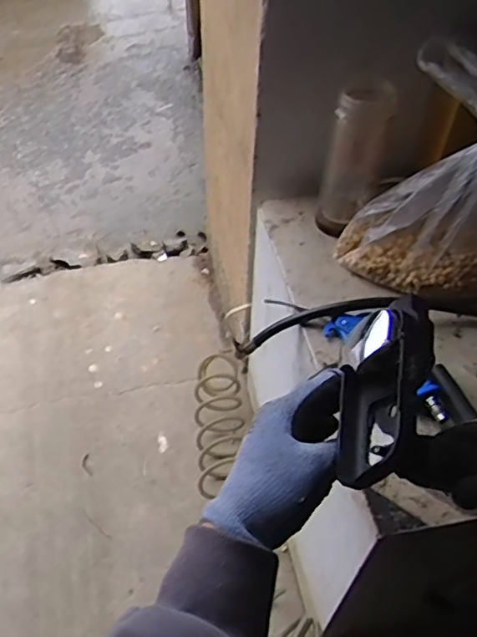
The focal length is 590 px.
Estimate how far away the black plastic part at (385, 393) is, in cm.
39.9
